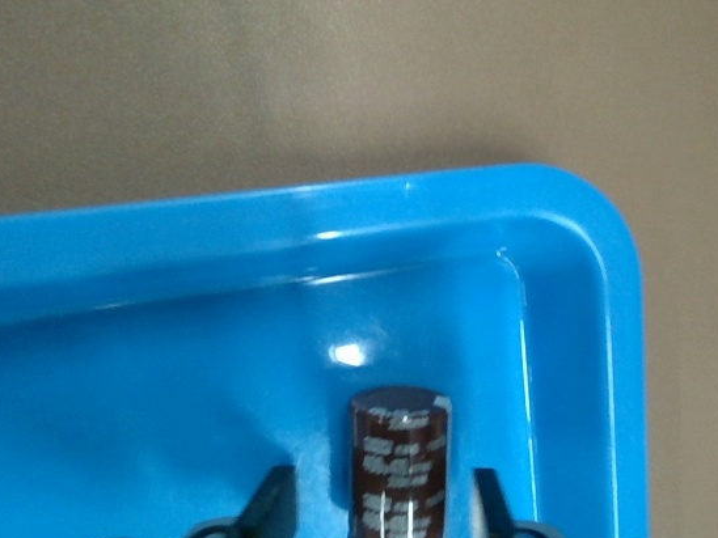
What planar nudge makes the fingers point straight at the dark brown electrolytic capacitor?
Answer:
0.006 m right, 0.021 m up
